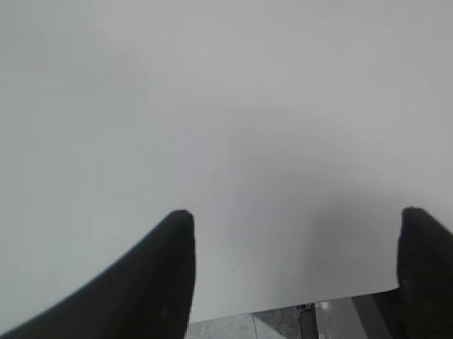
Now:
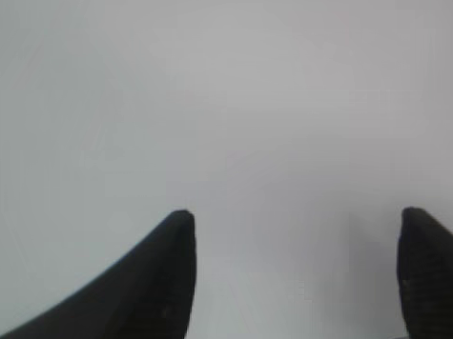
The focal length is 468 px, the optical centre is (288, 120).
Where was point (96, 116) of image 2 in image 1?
[50, 68]
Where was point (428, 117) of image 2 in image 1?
[373, 100]
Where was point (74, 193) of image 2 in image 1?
[21, 143]
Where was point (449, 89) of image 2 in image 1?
[395, 75]
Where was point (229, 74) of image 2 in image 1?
[189, 40]
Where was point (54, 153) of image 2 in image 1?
[2, 101]
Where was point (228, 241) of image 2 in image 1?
[174, 201]
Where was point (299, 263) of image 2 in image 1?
[241, 226]
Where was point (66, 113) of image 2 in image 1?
[18, 62]
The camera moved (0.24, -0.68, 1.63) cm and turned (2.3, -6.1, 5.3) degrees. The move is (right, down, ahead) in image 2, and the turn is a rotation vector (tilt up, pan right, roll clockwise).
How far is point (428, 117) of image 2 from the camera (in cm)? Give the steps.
In image 1: (373, 100)
Lens distortion: small
Without the rotation = (373, 100) rotated by (-2.3, 6.1, -5.3) degrees = (424, 108)
Parallax in y = 108 - 117 = -9 px, too small to triangulate
Depth: about 32.6 cm
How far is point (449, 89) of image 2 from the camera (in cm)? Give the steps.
In image 1: (395, 75)
Lens distortion: small
Without the rotation = (395, 75) rotated by (-2.3, 6.1, -5.3) degrees = (444, 81)
Parallax in y = 81 - 89 = -8 px, too small to triangulate
Depth: about 32.4 cm
